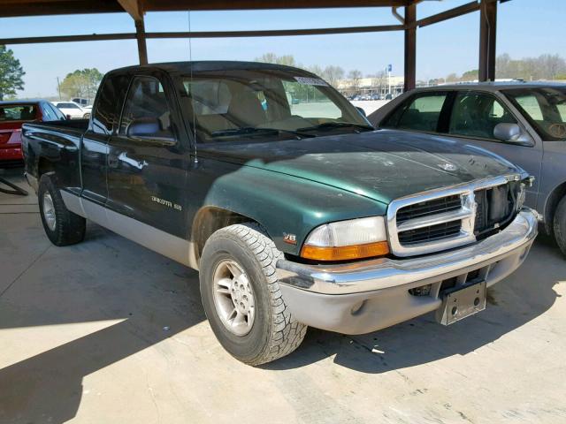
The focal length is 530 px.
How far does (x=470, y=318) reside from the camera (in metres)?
3.75

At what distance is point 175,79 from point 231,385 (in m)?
2.23

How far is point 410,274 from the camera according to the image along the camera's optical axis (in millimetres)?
2609

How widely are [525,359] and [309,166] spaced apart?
1.75m

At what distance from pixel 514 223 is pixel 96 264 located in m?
3.78

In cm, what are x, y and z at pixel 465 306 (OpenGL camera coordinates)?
(101, -53, -293)

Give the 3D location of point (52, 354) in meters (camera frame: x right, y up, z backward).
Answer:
(-1.49, -0.92, -3.40)

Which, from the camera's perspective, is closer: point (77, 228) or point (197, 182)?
point (197, 182)

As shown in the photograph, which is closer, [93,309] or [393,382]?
[393,382]

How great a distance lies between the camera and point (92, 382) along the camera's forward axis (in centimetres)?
306

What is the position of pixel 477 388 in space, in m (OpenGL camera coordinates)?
(1.06, -0.97, -2.89)

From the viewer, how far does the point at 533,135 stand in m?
4.92

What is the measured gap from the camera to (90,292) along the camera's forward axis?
4422 mm

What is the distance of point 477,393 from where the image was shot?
284 centimetres

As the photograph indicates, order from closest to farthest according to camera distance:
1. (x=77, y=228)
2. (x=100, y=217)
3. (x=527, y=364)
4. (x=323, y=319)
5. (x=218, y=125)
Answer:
(x=323, y=319) → (x=527, y=364) → (x=218, y=125) → (x=100, y=217) → (x=77, y=228)

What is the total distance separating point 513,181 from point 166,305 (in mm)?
2663

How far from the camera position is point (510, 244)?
3098 mm

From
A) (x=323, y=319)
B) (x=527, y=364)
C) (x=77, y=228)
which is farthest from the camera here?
(x=77, y=228)

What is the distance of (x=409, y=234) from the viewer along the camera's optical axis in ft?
9.13

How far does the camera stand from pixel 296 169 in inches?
116

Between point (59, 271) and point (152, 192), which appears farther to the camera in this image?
point (59, 271)

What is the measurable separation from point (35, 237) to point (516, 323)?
528 cm

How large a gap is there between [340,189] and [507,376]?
146 centimetres
